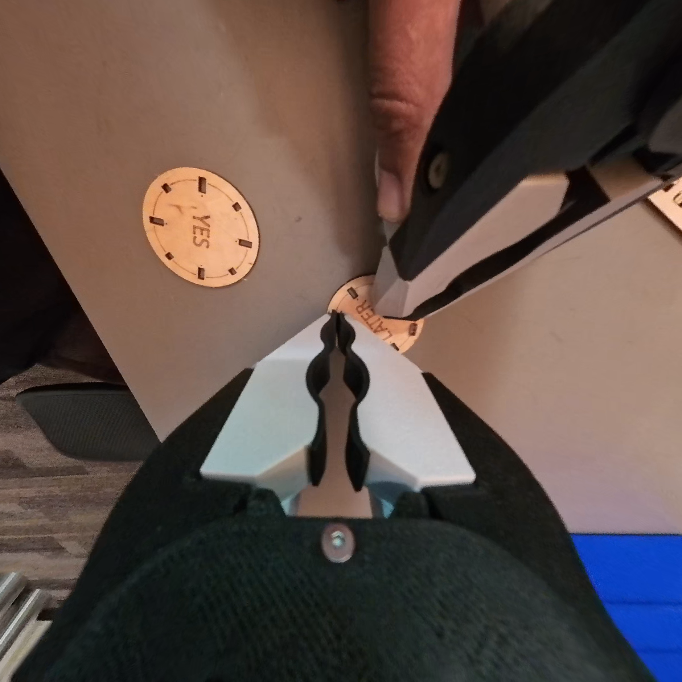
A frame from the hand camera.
**If I drew a straight line from the point at 160,111 to the point at 534,494, how long would it be?
(A) 6.9 inches (B) 12.2 inches**
(A) 6.9 inches

**If I drew a straight line from the point at 617,380 to the point at 444,313, how long would it be?
(A) 2.5 inches (B) 4.8 inches (C) 9.1 inches (D) 17.3 inches**
(B) 4.8 inches

**If I drew a straight line from the point at 103,239 to the point at 674,379, how long would it be?
(A) 3.7 inches (B) 2.0 inches (C) 6.9 inches (D) 12.9 inches**
(D) 12.9 inches

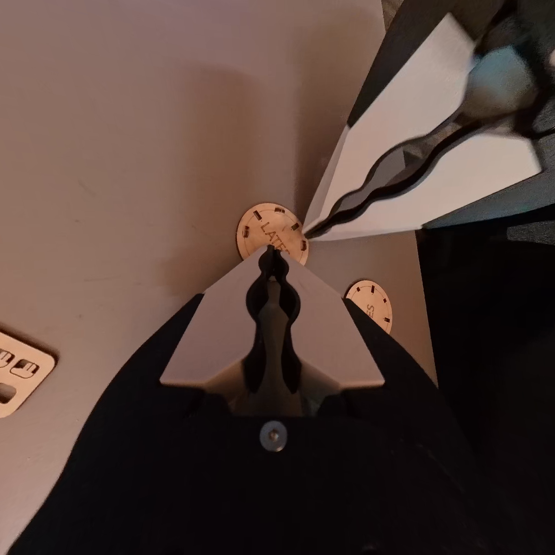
**If I drew a straight line from the point at 113,7 to the point at 529,456, how long would it be?
(A) 26.4 inches (B) 14.7 inches (C) 4.5 inches (D) 8.2 inches**
(B) 14.7 inches

**If I drew a straight line from the point at 414,389 to the point at 231,17, how long would it be?
(A) 15.8 inches (B) 9.8 inches (C) 6.1 inches (D) 3.8 inches**
(B) 9.8 inches

**If I drew a straight line from the point at 81,102 to the point at 545,122, how long would it be?
(A) 34.9 inches (B) 7.6 inches (C) 3.5 inches (D) 16.3 inches**
(B) 7.6 inches

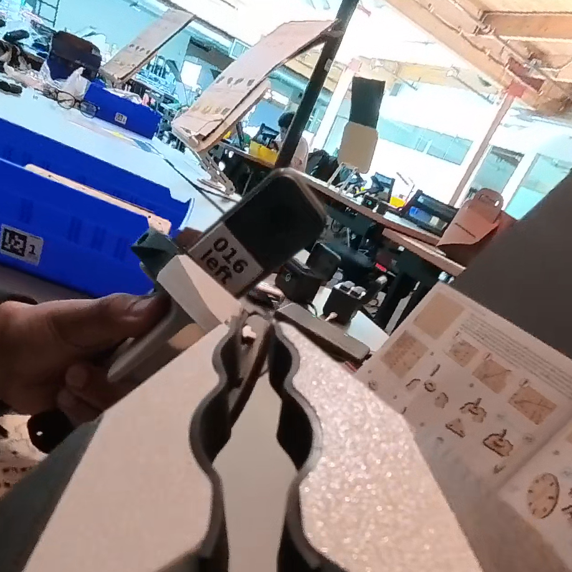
**If I drew a straight line from the point at 274,204 to the point at 161,528, how long would it be?
(A) 9.7 inches (B) 4.5 inches (C) 20.7 inches (D) 2.1 inches**
(A) 9.7 inches

**If I drew a straight line from the point at 187,341 to the point at 557,393, how long would it be?
(A) 5.5 inches (B) 1.3 inches (C) 2.7 inches (D) 11.3 inches**
(D) 11.3 inches

**If I drew a straight line from the point at 259,309 to the point at 64,228, how long would it be?
(A) 19.6 inches (B) 11.6 inches**
(B) 11.6 inches

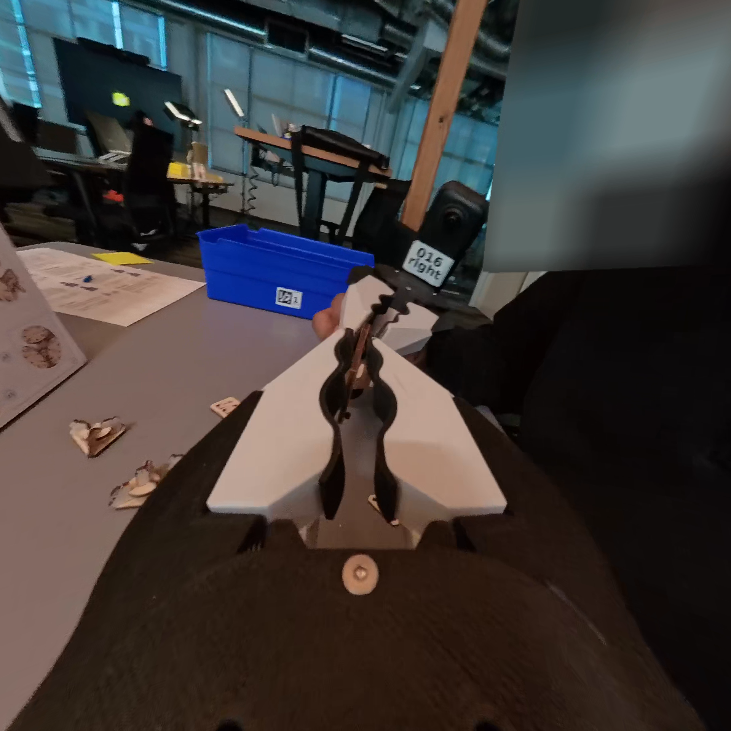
**If I drew a straight line from the point at 504,25 to the point at 367,632, how long would it be?
(A) 176.1 inches (B) 252.2 inches**
(A) 176.1 inches

**If I drew a straight line from the point at 490,64 to the point at 618,553, how long would it be?
(A) 91.1 inches (B) 181.4 inches**
(B) 181.4 inches

**If I drew a straight line from the point at 162,334 to the point at 695,668, how long would it be?
(A) 20.2 inches (B) 56.8 inches (C) 33.9 inches**
(A) 20.2 inches

